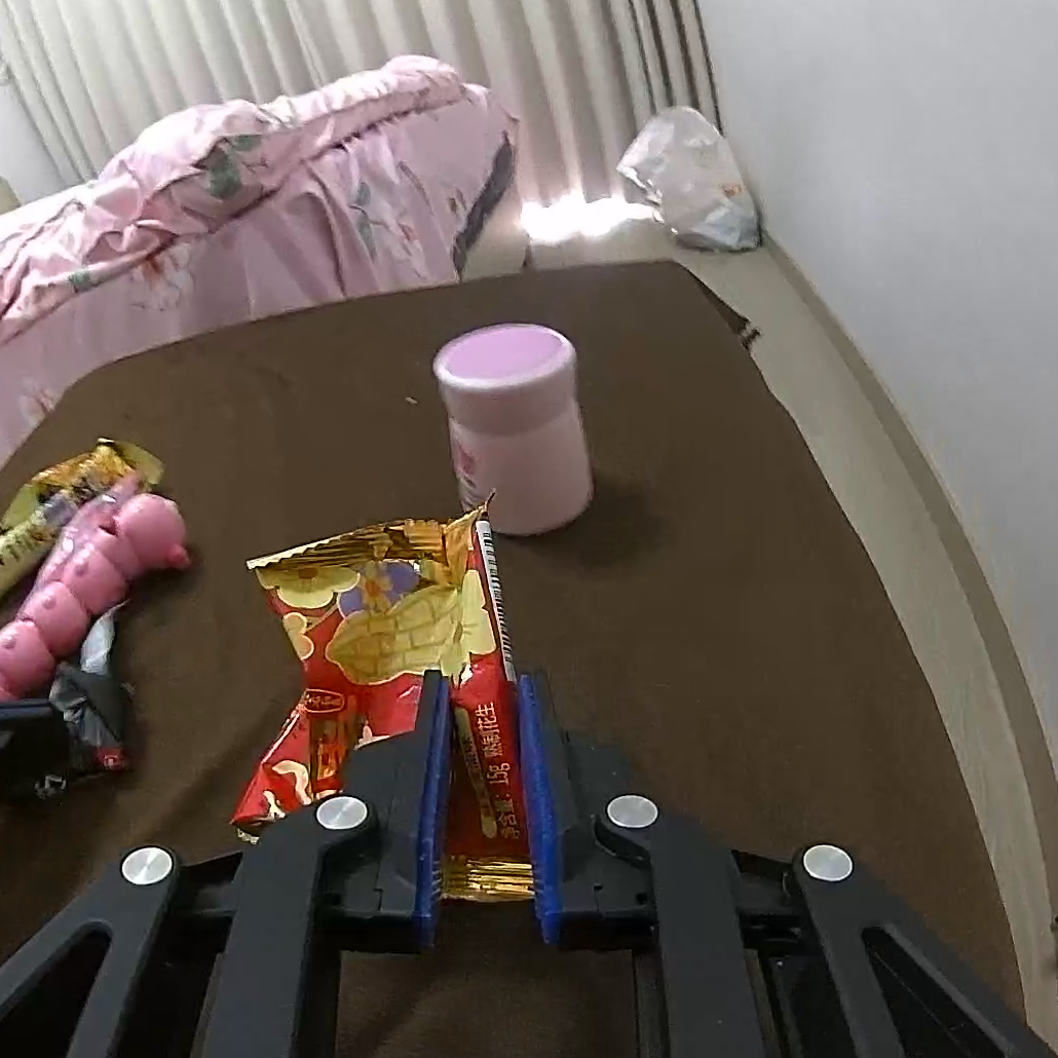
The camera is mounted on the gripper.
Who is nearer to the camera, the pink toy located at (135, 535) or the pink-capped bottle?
Closer: the pink-capped bottle
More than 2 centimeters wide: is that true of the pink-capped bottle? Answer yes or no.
yes
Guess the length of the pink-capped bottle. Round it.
Around 8 centimeters, longest side.
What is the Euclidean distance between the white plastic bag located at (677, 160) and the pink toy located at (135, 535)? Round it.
approx 178 centimeters
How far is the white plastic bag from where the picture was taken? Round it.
It's roughly 151 centimeters from the lens.
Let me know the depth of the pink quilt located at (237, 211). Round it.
About 53 centimeters from the camera.
